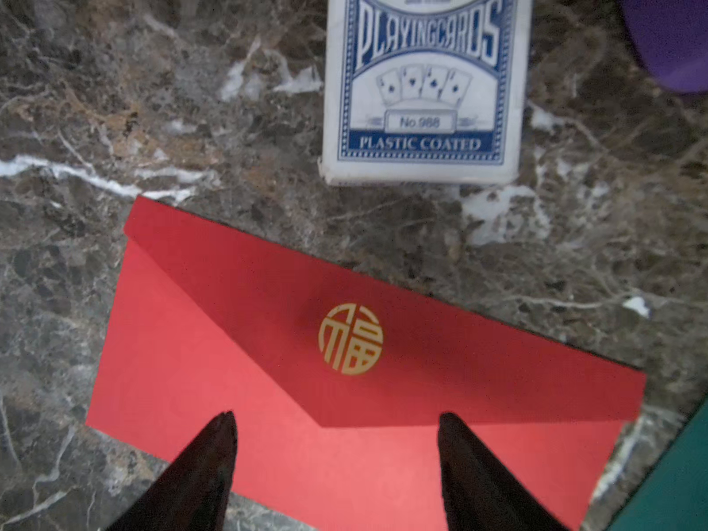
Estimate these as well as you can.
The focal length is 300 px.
Distance of the spot at pixel (365, 333) from the lens? Use cm. Tell me briefly.
Estimated at 12.4 cm.

How far does the spot at pixel (675, 178) lie from the point of view of this shot? Use cm. Tell me briefly.
11.9 cm.

Does the gap between the lens and the spot at pixel (575, 63) exceed 20 cm?
No

